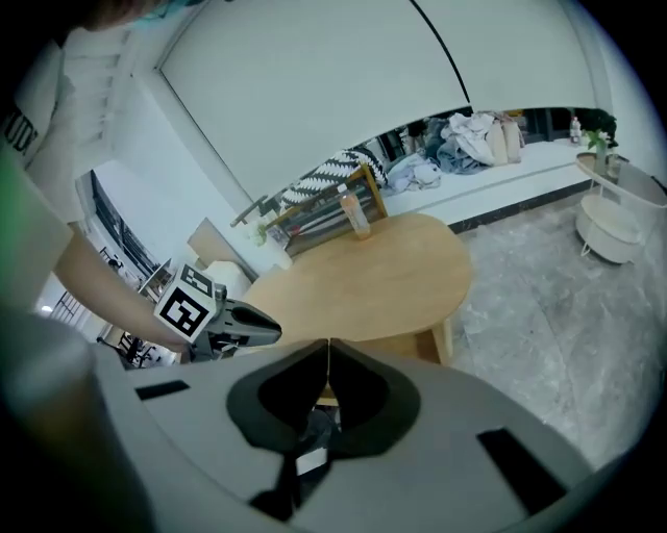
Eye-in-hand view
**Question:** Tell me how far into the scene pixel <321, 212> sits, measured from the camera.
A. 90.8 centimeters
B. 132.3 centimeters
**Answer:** B

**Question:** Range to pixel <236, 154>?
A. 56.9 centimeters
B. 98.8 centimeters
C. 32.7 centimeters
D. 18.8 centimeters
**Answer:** B

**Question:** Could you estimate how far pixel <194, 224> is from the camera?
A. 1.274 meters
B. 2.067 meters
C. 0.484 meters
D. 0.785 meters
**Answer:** A

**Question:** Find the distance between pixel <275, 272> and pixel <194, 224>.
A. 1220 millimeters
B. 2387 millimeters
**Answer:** A

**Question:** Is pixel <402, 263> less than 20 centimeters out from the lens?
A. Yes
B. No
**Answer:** B

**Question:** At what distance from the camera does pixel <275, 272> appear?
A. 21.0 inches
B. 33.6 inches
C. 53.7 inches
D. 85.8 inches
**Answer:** B

